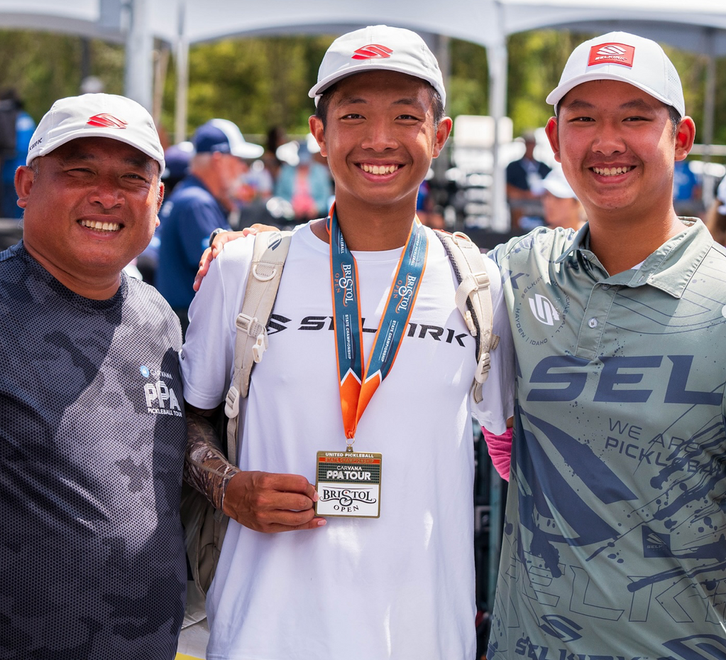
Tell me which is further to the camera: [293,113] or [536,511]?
[293,113]

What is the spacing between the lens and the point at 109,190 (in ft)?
7.96

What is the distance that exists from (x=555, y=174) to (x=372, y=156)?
5.55 meters

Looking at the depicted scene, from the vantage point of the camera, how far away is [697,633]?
2.20 metres

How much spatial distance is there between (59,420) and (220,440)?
589 mm

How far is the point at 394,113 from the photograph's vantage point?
249 cm

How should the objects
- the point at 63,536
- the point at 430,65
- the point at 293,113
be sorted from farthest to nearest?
the point at 293,113, the point at 430,65, the point at 63,536

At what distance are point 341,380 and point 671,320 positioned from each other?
0.90 m

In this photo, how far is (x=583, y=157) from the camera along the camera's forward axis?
2488mm

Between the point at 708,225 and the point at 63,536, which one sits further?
the point at 708,225

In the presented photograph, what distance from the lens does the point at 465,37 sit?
10.8 m

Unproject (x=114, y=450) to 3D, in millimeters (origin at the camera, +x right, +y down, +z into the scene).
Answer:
(-653, 315, 2260)

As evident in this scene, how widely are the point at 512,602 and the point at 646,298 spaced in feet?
3.13

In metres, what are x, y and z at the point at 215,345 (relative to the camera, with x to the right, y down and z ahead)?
(-0.44, 0.05, 2.55)

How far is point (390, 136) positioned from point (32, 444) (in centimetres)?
127

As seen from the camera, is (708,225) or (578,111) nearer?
(578,111)

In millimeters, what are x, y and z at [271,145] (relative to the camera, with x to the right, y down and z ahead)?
(-1541, -3106, 14463)

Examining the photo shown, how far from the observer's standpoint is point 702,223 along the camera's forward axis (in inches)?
99.3

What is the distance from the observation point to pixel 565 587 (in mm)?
2326

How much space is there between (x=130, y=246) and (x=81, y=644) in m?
1.08

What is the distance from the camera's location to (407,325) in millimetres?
2455

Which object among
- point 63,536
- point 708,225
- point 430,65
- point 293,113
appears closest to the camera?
point 63,536

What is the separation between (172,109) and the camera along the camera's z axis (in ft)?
112
